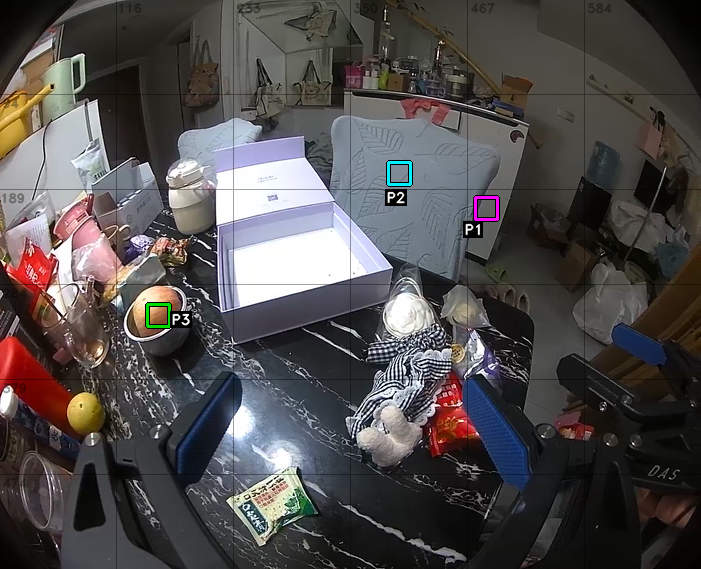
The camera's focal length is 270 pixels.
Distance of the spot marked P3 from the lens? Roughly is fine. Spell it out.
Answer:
Twenty-six centimetres.
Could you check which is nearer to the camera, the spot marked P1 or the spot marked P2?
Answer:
The spot marked P2.
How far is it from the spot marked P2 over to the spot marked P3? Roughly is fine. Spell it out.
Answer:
Sixty-one centimetres.
